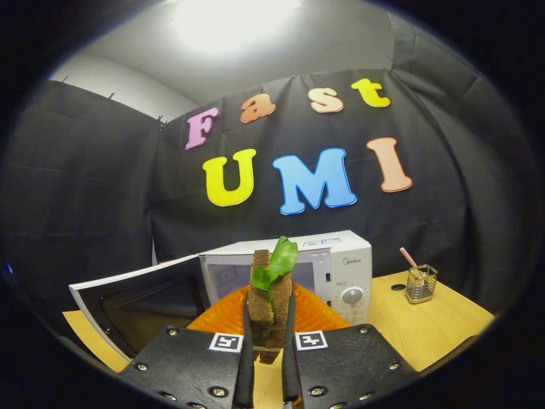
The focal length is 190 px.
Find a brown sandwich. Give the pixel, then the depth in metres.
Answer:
(268, 309), 0.096 metres

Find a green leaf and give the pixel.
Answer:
[278, 263]

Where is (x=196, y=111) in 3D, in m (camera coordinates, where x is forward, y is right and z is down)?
(1.079, -0.526, -0.756)

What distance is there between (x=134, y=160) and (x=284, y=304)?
1.28 metres

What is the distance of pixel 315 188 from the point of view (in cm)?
75.3

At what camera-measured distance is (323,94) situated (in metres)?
0.82

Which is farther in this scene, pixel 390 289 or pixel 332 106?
pixel 332 106

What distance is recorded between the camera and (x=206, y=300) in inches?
14.59

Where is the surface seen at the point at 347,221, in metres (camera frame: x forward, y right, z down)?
(0.696, 0.297, 0.077)

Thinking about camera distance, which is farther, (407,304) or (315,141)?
(315,141)

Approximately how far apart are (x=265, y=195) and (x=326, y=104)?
636mm

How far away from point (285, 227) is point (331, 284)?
1.585ft

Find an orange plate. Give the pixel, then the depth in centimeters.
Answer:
(318, 316), 8.4 centimeters

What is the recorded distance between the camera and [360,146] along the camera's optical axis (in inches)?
28.59

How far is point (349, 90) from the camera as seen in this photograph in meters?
0.78

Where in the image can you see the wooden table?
[434, 329]

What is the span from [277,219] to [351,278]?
524 millimetres

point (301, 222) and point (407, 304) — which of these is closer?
point (407, 304)

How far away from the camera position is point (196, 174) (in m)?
0.96

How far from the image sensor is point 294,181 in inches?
30.93

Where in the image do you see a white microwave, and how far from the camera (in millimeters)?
(337, 258), 292 millimeters

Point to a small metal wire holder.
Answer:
[420,283]

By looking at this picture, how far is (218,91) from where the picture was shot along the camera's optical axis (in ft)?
6.50
